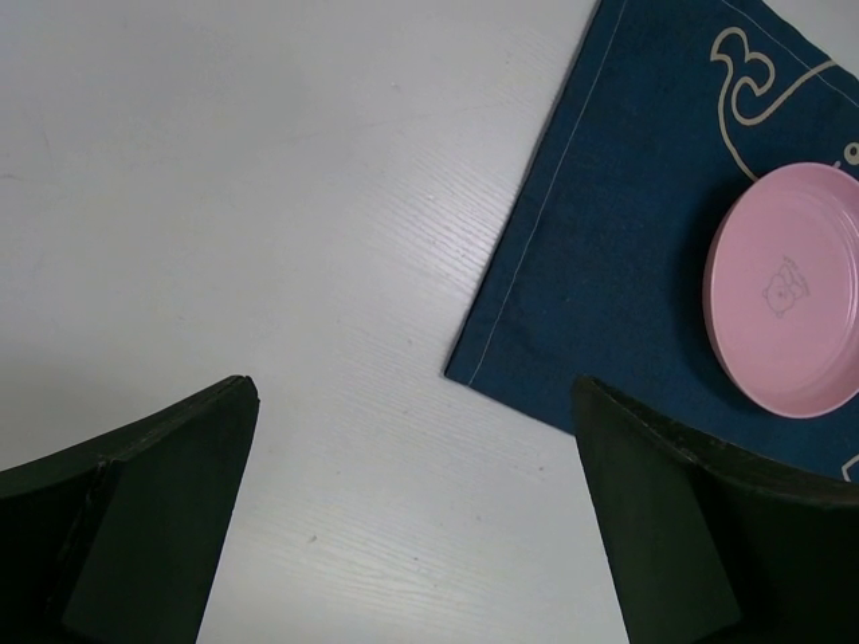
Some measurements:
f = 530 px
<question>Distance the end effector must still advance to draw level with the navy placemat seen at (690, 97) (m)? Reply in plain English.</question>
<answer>0.30 m in the pointing direction.</answer>
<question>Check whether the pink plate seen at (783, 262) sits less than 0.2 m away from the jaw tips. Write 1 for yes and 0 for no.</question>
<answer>0</answer>
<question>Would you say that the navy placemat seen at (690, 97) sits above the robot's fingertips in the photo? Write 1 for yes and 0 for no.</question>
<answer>1.</answer>
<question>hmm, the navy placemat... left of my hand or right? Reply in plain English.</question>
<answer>Right, I think.</answer>
